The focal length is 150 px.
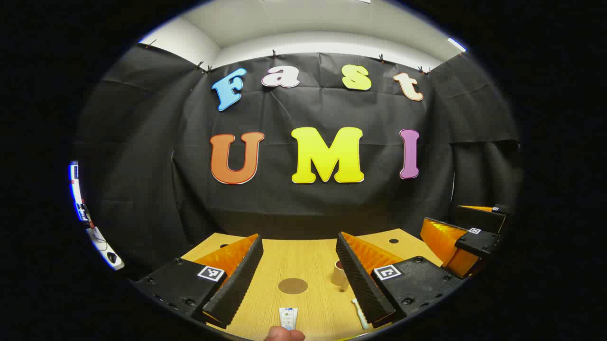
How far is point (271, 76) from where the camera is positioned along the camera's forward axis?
720 millimetres

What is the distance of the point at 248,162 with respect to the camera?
0.697 m

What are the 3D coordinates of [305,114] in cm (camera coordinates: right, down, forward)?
(1.3, -32.8, 70.3)

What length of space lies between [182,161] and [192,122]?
25.9 cm

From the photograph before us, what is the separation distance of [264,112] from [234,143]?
24.1 cm

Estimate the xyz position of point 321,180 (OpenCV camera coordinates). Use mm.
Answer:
(84, 41, 687)

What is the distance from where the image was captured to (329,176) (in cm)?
68.6

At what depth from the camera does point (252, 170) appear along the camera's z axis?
69.5 cm

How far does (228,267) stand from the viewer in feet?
0.244

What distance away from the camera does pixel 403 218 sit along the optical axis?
66.8cm

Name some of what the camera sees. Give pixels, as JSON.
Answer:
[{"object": "white ceiling", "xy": [313, 18]}]

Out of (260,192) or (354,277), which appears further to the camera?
(260,192)

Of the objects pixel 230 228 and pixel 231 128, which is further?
pixel 231 128

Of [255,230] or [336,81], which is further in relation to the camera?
[336,81]

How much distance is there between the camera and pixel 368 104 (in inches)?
27.44

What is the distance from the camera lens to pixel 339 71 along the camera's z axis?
0.703m

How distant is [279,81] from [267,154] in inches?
19.91

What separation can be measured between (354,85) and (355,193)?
69.2cm
